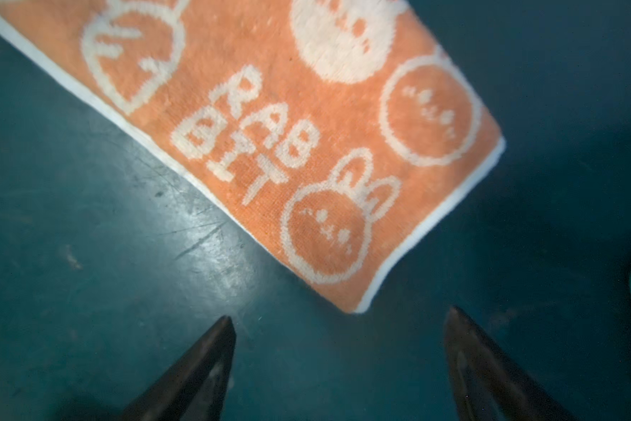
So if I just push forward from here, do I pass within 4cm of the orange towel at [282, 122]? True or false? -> False.
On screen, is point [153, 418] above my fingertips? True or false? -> False.
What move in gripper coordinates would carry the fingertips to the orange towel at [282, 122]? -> 2.2cm to the left; 6.3cm up; 6.2cm forward.
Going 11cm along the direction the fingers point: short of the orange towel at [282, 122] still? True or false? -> False.
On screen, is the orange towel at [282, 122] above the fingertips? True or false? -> True.
